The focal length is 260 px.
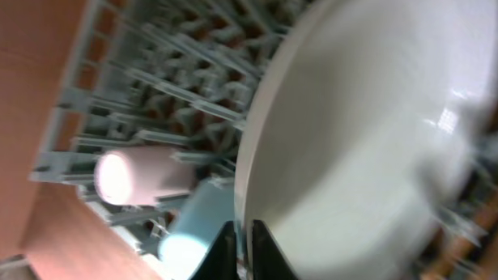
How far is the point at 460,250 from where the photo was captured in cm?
19.7

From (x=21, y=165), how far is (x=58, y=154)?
0.203 metres

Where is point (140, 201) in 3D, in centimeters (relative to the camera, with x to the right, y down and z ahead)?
(-10.9, 6.1, 26.2)

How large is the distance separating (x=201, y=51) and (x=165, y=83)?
0.066 m

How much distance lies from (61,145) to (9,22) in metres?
0.206

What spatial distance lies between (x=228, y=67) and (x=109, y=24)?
0.172 meters

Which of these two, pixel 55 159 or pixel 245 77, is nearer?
pixel 245 77

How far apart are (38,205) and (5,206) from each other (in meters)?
0.051

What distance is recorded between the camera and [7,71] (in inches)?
16.10

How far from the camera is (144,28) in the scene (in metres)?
0.373

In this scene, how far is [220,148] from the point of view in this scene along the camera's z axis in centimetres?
31.7

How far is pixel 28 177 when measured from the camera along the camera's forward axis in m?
0.503

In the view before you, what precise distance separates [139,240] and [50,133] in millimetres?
185

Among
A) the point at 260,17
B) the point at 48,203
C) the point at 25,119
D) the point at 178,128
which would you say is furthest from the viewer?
the point at 48,203

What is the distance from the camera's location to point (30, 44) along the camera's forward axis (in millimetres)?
418

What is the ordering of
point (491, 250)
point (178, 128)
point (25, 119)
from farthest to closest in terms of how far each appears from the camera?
point (25, 119) > point (178, 128) > point (491, 250)

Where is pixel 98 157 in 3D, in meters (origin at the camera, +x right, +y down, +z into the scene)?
(-0.232, 0.027, 0.402)

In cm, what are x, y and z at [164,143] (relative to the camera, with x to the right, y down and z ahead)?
(-10.3, 0.4, 31.8)

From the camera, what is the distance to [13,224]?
51.6cm

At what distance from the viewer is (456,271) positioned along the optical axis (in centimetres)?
19.8

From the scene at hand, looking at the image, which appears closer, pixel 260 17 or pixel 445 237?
pixel 445 237

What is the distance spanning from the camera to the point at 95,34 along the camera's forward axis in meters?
0.341

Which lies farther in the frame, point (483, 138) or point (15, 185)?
point (15, 185)
